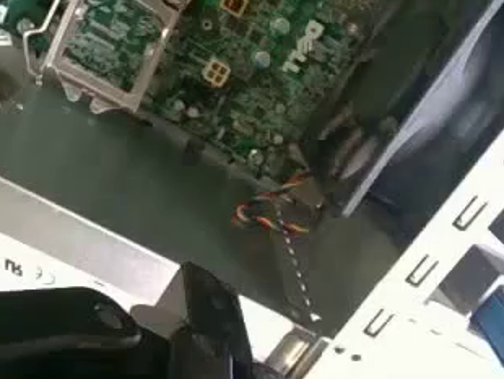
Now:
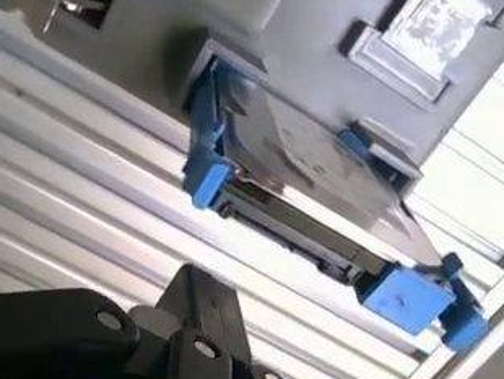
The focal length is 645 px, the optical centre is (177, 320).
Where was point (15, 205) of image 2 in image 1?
hidden
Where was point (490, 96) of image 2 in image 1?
out of view
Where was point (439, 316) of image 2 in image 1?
out of view
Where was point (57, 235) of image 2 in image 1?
out of view
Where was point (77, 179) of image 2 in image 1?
hidden
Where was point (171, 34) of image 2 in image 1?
hidden
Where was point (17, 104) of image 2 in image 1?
hidden
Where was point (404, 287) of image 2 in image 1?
out of view
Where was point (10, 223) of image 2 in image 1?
out of view
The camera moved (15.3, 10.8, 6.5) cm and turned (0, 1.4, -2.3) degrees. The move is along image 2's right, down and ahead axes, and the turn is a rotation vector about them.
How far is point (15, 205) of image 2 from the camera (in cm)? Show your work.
Match in image 1: hidden, so can't triangulate
Depth by eye ≈ 37.1 cm
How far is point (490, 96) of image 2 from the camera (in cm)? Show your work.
Match in image 1: out of view, so can't triangulate
Depth by eye ≈ 33.8 cm
